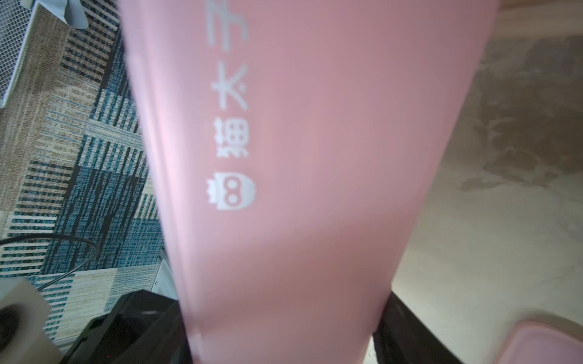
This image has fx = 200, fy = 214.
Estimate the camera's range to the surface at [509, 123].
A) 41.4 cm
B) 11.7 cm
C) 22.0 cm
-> C)
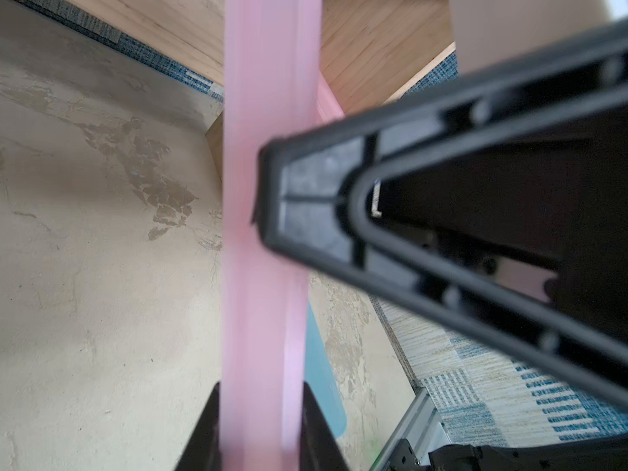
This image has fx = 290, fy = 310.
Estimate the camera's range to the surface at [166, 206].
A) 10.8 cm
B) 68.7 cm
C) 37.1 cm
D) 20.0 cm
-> C)
